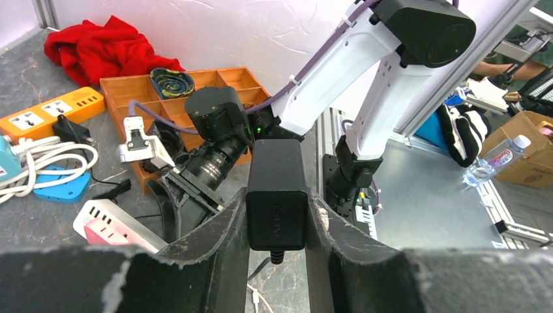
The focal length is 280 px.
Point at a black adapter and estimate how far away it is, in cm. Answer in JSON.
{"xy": [277, 203], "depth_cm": 11.9}
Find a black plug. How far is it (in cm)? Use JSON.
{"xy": [74, 133], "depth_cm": 46.3}
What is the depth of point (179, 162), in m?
0.42
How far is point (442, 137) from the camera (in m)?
0.87
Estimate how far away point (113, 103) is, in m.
0.52
